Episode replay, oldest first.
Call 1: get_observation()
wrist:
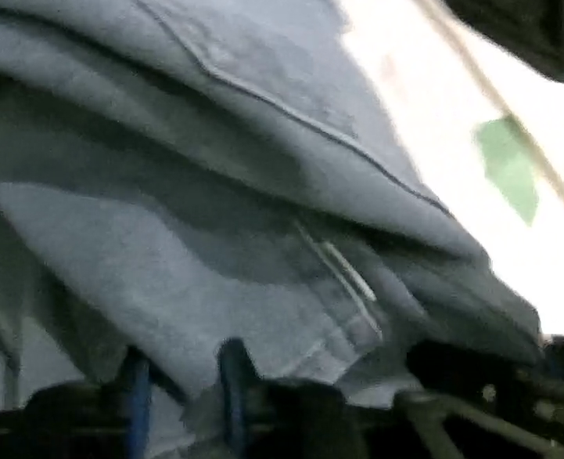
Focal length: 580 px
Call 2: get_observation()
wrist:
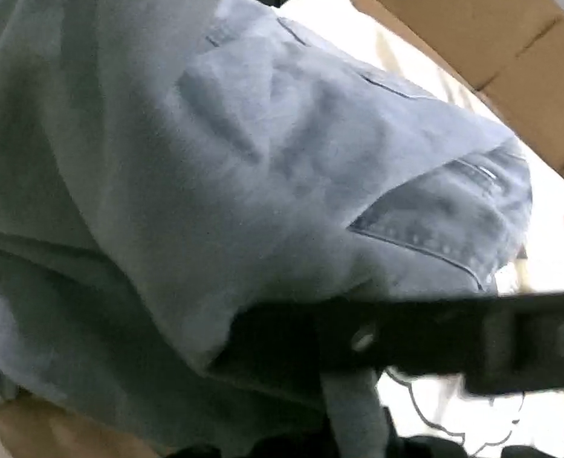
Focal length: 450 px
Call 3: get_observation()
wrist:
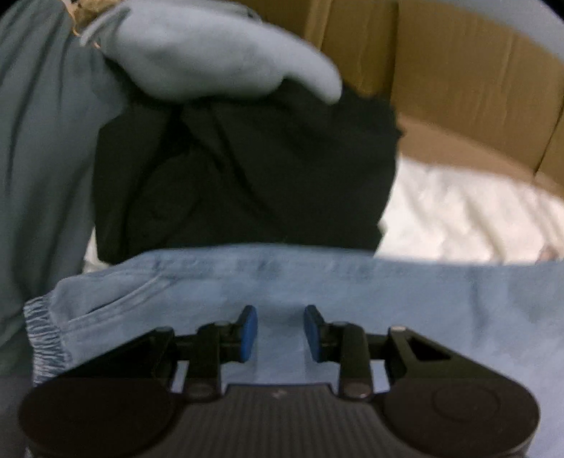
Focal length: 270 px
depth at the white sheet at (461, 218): 22 centimeters
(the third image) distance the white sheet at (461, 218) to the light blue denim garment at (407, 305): 12 centimeters
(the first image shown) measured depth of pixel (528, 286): 36 centimeters
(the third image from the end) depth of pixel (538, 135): 41 centimeters
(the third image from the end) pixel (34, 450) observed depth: 7 centimeters
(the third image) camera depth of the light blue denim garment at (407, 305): 16 centimeters
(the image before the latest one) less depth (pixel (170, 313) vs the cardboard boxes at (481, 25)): Pixel (170, 313)
